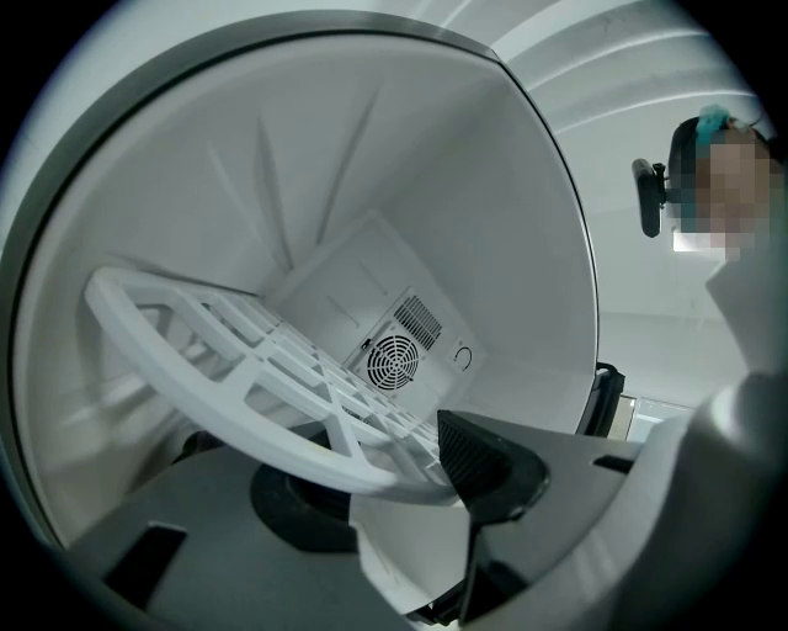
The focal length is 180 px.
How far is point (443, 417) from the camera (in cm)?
8.6
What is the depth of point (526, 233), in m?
0.129
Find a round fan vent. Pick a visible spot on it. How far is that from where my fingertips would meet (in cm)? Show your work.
Where the fingertips would meet: pixel (414, 400), depth ≈ 11.0 cm
Round fan vent: pixel (394, 361), depth ≈ 24.8 cm
Forward = object depth - fingertip depth = 24.8 - 11.0 = 13.8 cm
Right of the fingertips ≈ -1.7 cm
Down from the fingertips ≈ 1.0 cm
Total distance = √(forward² + right² + down²) = √(13.8² + (-1.7)² + 1.0²) = 13.9 cm
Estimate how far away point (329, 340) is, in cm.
21.4
